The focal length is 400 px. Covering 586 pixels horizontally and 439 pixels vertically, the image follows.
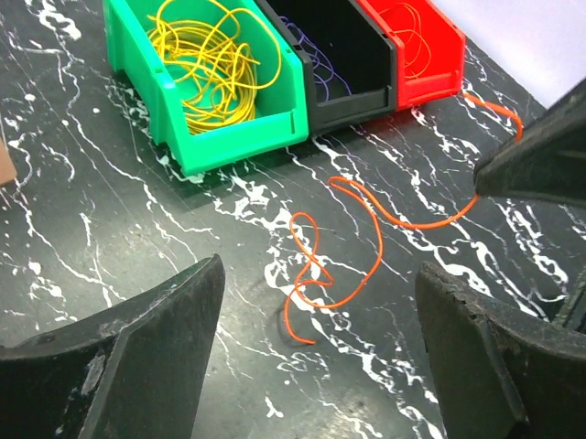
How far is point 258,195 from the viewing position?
0.35 meters

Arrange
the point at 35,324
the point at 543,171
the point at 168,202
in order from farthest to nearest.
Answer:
the point at 168,202, the point at 35,324, the point at 543,171

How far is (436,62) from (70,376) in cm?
52.1

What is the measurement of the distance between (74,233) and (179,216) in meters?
0.07

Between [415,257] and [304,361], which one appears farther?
[415,257]

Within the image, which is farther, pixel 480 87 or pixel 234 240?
pixel 480 87

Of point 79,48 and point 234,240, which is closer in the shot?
point 234,240

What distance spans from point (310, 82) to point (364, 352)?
231 millimetres

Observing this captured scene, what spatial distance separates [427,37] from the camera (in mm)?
483

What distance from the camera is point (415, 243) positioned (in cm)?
37.5

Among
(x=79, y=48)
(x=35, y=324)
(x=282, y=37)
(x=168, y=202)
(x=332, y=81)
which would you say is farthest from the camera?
(x=332, y=81)

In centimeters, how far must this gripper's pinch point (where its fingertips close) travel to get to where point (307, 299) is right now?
17.2

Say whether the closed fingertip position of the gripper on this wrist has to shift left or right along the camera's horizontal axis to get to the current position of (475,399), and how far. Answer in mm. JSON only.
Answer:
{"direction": "right", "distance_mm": 33}

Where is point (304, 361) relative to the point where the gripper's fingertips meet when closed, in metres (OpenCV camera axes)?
(0.000, 0.086, 0.141)

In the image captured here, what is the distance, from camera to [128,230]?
30.4cm

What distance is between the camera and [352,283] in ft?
1.10

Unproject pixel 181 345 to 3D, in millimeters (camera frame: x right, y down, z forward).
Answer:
(-30, 34, 110)

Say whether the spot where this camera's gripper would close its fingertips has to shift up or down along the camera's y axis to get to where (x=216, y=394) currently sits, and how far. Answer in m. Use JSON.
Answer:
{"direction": "down", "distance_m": 0.097}

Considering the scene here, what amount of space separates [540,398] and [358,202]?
32.4cm

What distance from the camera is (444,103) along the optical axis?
0.51 meters

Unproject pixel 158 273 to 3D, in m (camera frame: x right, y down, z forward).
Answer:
(-0.097, 0.039, 0.295)

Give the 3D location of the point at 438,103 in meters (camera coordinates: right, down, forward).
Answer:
(0.189, -0.151, 0.503)

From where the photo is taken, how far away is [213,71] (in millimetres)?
363

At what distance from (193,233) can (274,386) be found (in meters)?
0.13

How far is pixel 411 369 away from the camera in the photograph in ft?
1.01

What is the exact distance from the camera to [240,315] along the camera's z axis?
29.5 cm

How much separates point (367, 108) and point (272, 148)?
12.1 centimetres
